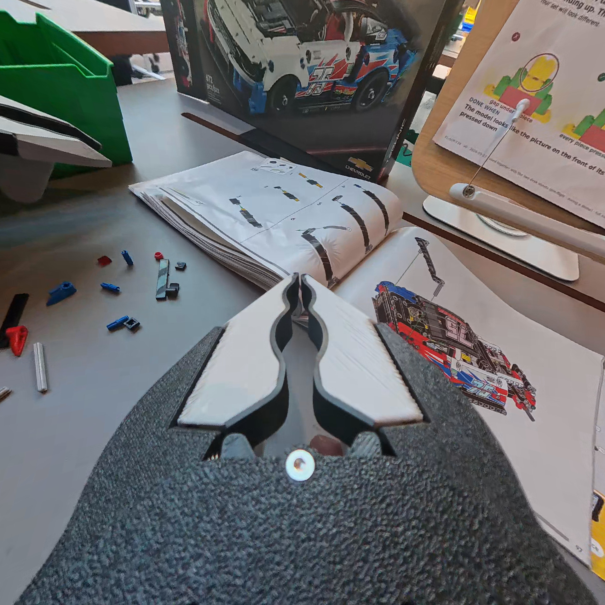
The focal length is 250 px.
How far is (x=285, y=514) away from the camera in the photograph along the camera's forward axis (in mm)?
45

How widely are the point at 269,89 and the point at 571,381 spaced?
550 millimetres

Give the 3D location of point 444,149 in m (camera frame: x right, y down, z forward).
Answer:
(0.162, -0.174, 0.289)

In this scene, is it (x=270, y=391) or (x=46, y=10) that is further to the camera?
(x=46, y=10)

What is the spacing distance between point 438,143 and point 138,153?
39.4 cm

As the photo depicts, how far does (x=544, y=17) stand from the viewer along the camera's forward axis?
0.769ft

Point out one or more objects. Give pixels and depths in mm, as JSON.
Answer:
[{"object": "red wedge", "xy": [16, 337], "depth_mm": 183}, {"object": "grey rod", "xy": [40, 366], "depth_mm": 175}, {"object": "wooden stand", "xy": [423, 151], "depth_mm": 296}]

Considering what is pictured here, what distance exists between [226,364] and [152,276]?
0.204m

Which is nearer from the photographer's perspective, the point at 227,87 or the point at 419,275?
the point at 419,275

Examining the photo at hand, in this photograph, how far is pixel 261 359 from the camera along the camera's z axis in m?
0.082

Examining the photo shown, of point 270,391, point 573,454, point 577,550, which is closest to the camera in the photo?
point 270,391

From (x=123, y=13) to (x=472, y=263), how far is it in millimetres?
866

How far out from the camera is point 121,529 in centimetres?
4.3

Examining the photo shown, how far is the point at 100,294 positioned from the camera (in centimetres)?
22.0

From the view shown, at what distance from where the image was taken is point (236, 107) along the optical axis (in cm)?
47.1

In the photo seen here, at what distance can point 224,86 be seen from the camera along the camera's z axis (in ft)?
1.497

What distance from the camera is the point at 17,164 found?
193mm

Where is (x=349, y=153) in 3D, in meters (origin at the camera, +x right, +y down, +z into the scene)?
(0.075, -0.234, 0.399)
